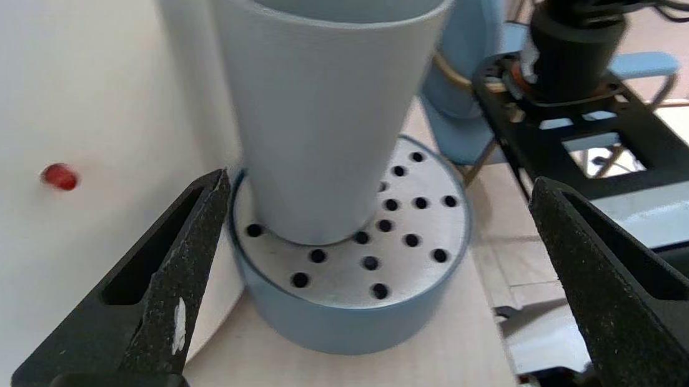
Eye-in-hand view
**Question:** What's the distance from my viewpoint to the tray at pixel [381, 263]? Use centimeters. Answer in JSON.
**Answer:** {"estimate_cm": 19.5}

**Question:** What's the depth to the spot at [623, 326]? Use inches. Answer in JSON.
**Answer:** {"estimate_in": 3.3}

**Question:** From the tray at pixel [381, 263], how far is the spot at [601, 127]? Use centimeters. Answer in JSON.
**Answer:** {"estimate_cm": 32.9}

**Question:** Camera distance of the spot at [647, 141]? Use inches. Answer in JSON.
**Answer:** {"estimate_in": 15.0}

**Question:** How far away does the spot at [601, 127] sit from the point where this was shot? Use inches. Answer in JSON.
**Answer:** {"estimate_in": 15.7}

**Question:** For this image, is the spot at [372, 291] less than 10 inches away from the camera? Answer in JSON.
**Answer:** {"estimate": true}

